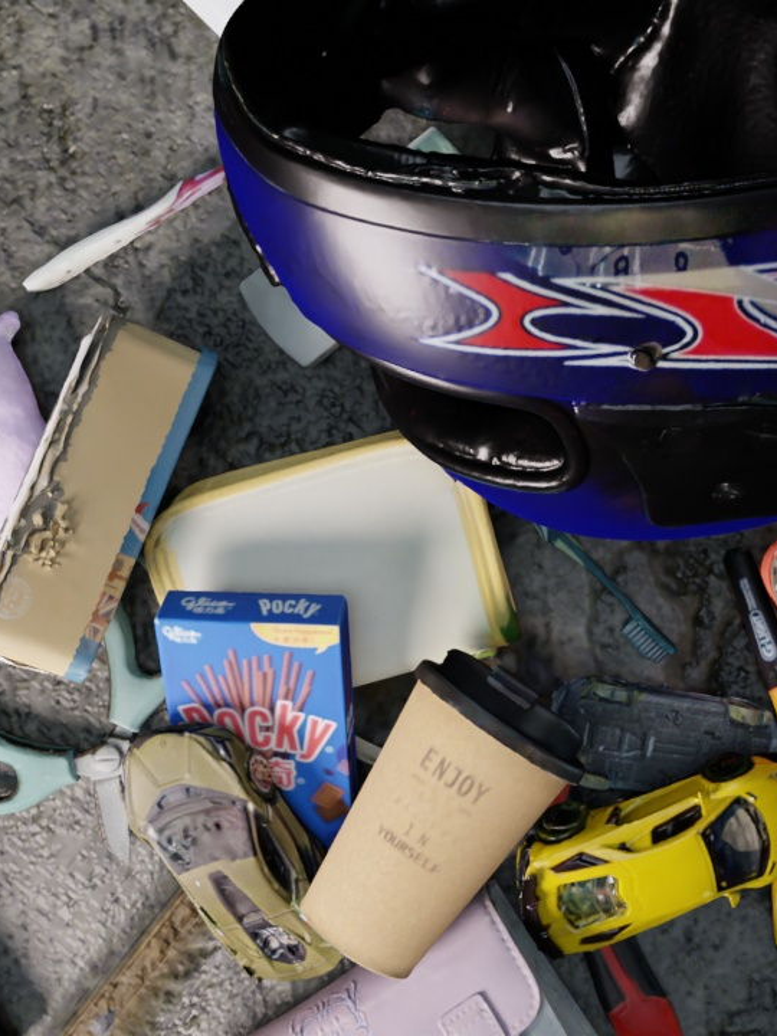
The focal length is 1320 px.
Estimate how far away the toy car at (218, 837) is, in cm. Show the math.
Edge pixels: (146, 733), (332, 970)
Physical span across the line of sight ≈ 14.5 cm
Apparent span = √((332 - 146)² + (970 - 733)²) = 301 px
Depth = focal length · physical span / apparent span = 1320 · 14.5 / 301 = 63.6 cm
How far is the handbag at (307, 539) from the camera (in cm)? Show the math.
Edge pixels: (155, 599), (491, 518)
Physical span across the line of sight ≈ 17.5 cm
Apparent span = √((491 - 155)² + (599 - 518)²) = 346 px
Depth = focal length · physical span / apparent span = 1320 · 17.5 / 346 = 66.8 cm
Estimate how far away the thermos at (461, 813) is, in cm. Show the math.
Edge pixels: (530, 690), (315, 932)
Physical span across the line of sight ≈ 14.9 cm
Apparent span = √((530 - 315)² + (932 - 690)²) = 324 px
Depth = focal length · physical span / apparent span = 1320 · 14.9 / 324 = 60.7 cm
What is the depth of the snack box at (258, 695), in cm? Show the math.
Edge pixels: (325, 594), (325, 848)
Physical span across the line of sight ≈ 12.3 cm
Apparent span = 848 - 594 = 254 px
Depth = focal length · physical span / apparent span = 1320 · 12.3 / 254 = 63.9 cm
